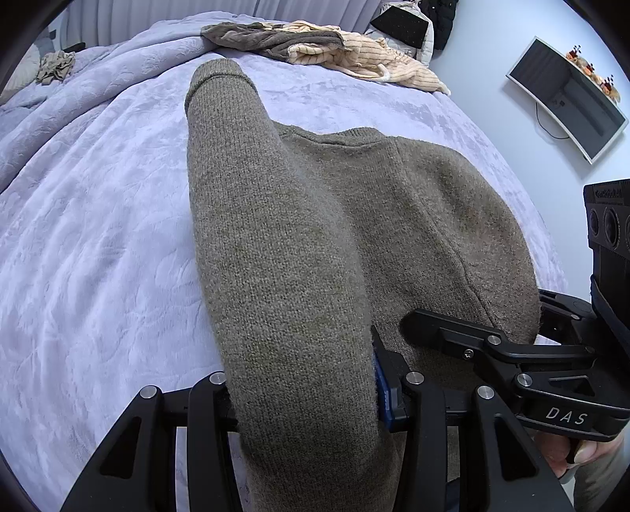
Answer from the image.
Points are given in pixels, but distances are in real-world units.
The segment joining point 499,177 and point 341,181 has a length of 56.1 centimeters.
Seen from the camera, of point 266,217 and point 421,256 the further one is point 421,256.
Point 512,231 lies at roughly 10.8 centimeters from the camera.
The Euclidean distance from point 421,256 to point 307,340 measures 7.8 centimeters.
The estimated distance from point 204,323 to point 512,231 is 21.2 centimeters.
In camera coordinates, point 341,181 has a depth of 13.9 centimeters.
